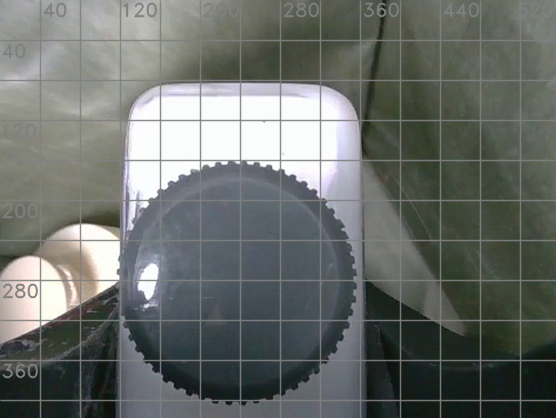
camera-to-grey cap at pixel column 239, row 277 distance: 0.069 m.
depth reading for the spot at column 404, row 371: 0.064 m.
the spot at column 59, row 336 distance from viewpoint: 0.081 m.
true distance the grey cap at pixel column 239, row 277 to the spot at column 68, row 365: 0.027 m.
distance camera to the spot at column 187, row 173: 0.082 m.
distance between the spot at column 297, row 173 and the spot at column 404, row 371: 0.037 m.
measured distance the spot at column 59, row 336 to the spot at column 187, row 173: 0.037 m.
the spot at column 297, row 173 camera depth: 0.084 m.
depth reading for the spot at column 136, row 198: 0.080 m.
